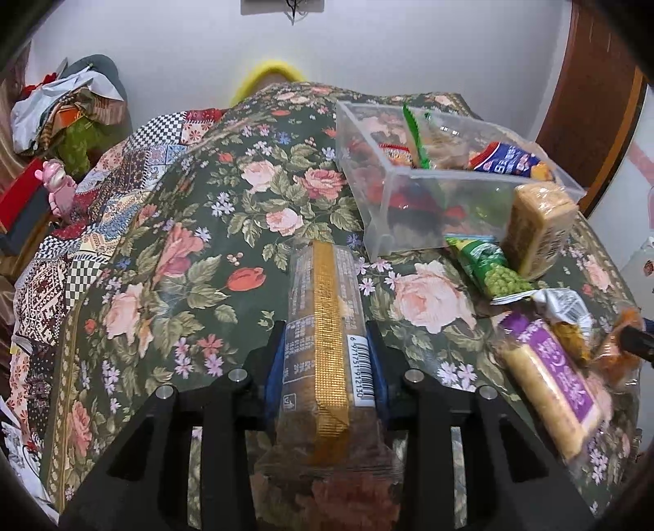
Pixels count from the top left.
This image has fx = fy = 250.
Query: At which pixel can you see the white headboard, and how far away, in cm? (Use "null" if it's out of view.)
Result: null
Query: For this image, determine the depth of the green pea bag. Report lengths in cm. (Use "null" if it's out of view.)
Result: Depth: 13.8 centimeters.
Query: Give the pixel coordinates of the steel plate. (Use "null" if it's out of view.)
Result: null
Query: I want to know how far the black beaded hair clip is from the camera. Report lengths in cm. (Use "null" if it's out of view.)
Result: null
Query: Point to a gold strip, then give the depth in cm. (Use "null" if it's out of view.)
Result: column 327, row 319, 9.9 centimeters
